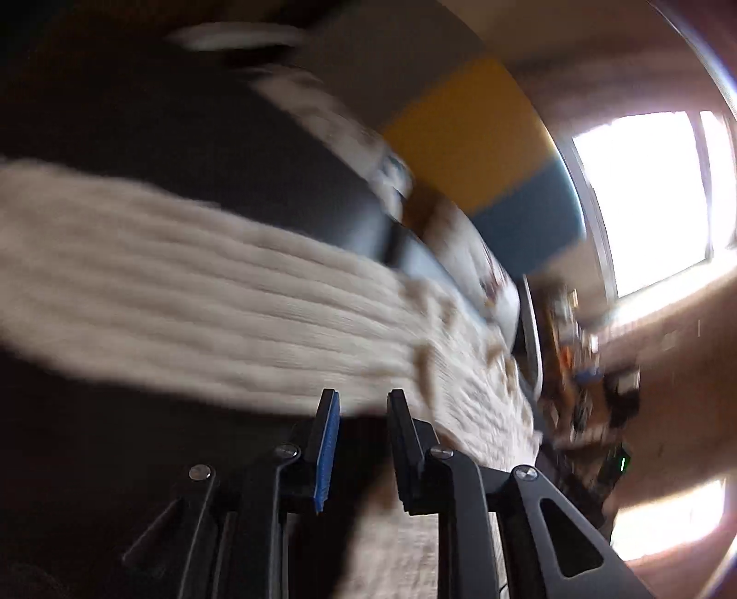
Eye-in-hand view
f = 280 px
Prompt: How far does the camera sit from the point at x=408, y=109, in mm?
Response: approx. 604 mm

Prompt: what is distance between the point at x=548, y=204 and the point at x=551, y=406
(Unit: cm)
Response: approx. 102.4 cm

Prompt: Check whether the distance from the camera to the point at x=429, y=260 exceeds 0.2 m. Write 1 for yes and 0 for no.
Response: 1

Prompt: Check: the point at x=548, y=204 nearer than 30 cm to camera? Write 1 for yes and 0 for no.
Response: 0

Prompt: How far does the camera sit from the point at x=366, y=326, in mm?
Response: approx. 202 mm

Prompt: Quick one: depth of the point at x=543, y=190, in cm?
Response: approx. 71.2 cm

